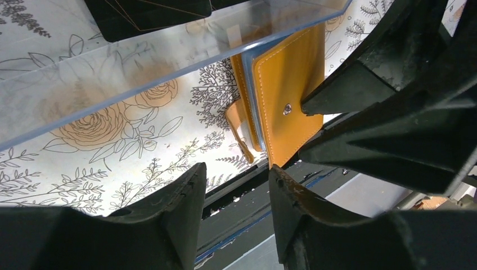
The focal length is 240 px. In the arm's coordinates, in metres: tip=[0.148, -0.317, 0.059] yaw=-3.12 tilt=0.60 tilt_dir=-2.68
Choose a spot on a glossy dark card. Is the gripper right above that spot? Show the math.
Glossy dark card: at (126, 18)
Where the gripper would land: (202, 130)
Gap right in the image: about -0.035 m
Gap up in the image: about 0.082 m
Image right, in the arm's axes = (cos(yaw), sin(yaw)) = (cos(-3.12), sin(-3.12)) = (-1.000, -0.022)
Image up, in the arm's axes = (-sin(yaw), cos(yaw)) = (0.022, -1.000)
Move = gap right * image right + gap up * image up = -0.035 * (-1.000, -0.022) + 0.082 * (0.022, -1.000) = (0.037, -0.081) m
New position = tip + move = (0.148, -0.317) + (0.037, -0.081) = (0.185, -0.398) m
Distance to move = sqrt(0.037^2 + (-0.081)^2) = 0.089 m
Lined up (within 0.02 m)? 0.089 >= 0.02, so no
